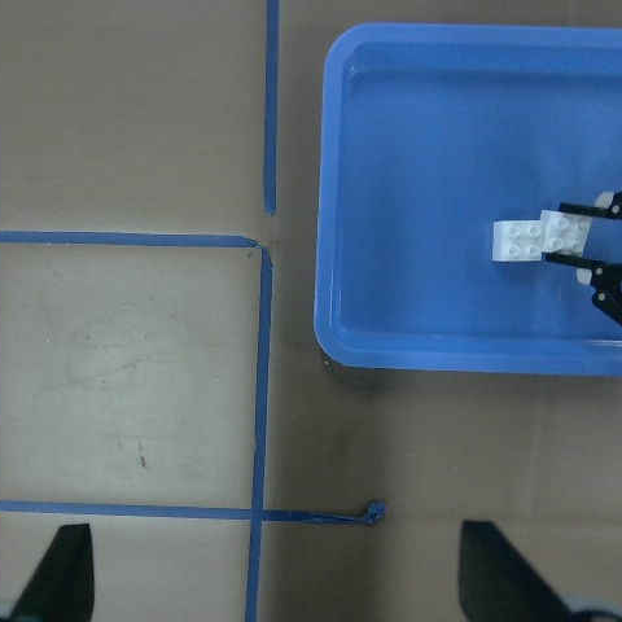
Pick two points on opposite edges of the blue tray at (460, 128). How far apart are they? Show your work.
Actual size ≈ 26.6 cm
Edge pixels: (478, 370), (487, 27)
Size in the image = √((487 − 478)² + (370 − 27)²) = 343 px
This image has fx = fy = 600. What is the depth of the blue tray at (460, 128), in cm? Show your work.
Depth = focal length × actual size / size in the image = 600 × 26.6 / 343 = 46.5 cm
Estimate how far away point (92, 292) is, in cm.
51.2
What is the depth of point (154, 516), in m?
0.532
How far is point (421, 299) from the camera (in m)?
0.506
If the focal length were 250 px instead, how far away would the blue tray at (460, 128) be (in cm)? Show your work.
Depth = focal length × actual size / size in the image = 250 × 26.6 / 343 = 19.4 cm
